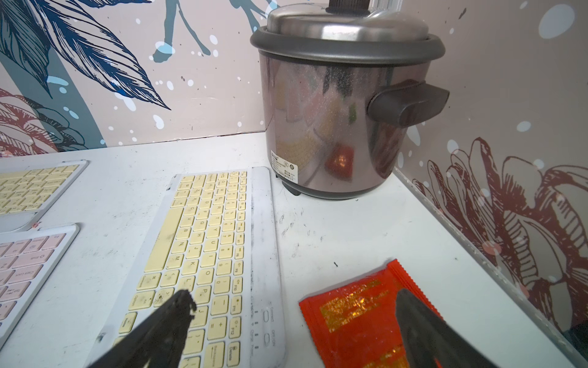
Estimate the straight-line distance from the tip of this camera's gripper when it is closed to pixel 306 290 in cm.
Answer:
11.7

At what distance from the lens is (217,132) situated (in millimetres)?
476

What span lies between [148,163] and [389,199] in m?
0.403

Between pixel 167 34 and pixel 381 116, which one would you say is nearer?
pixel 381 116

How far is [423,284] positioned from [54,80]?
2.089 ft

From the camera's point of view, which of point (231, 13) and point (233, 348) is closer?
point (233, 348)

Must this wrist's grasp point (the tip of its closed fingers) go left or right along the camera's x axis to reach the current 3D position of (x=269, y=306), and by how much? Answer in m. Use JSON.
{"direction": "left", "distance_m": 0.022}

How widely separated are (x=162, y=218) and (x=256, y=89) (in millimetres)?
307

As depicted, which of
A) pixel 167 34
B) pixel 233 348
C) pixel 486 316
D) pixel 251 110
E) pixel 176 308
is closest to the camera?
pixel 176 308

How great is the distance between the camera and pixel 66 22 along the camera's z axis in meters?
0.333

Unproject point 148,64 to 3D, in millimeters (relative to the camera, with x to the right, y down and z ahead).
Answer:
(-270, -204, 386)

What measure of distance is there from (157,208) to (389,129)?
30.7 centimetres

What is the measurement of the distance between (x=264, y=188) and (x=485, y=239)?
307 millimetres

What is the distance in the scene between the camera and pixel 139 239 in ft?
0.804

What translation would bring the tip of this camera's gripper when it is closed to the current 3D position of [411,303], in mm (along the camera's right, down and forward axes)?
(47, -5, -12)

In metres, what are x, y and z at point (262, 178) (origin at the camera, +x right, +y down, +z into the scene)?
(-0.047, -0.004, 0.325)

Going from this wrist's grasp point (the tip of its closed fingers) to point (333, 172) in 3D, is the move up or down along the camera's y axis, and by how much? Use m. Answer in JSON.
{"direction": "up", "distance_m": 0.061}

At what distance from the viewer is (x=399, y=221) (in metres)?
0.270

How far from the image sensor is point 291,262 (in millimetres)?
223

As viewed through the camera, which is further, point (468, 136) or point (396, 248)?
point (468, 136)

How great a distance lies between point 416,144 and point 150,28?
0.506m

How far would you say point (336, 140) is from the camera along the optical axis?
0.724ft

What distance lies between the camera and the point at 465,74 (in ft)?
0.876

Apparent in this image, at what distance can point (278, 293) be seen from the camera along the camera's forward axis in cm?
19.5

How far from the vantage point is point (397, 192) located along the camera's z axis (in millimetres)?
313

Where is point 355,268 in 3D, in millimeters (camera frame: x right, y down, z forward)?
(67, 86, 219)

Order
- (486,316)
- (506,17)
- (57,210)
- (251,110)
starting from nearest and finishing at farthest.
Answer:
(486,316)
(506,17)
(57,210)
(251,110)
